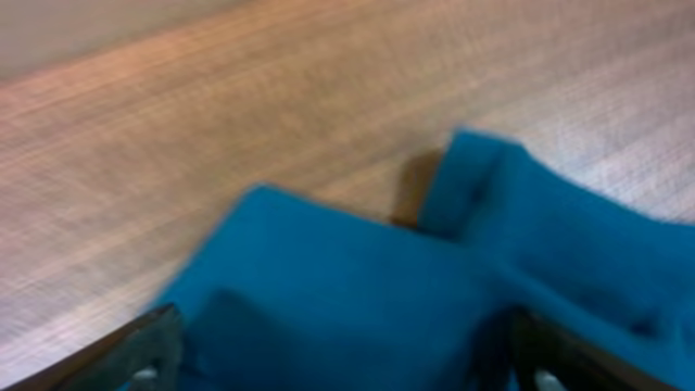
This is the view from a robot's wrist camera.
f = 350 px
camera depth of the surface at x=158, y=254: 4.8 inches
additional distance the surface at x=123, y=36 beyond the surface at x=629, y=235: 0.9 inches
point-to-point distance the surface at x=158, y=254–the surface at x=294, y=166: 2.3 inches
line length the surface at x=257, y=180 to the surface at x=304, y=100: 1.6 inches
estimated depth of the surface at x=294, y=166: 5.4 inches
the surface at x=304, y=100 observed depth: 5.8 inches
estimated depth of the surface at x=680, y=279: 4.7 inches
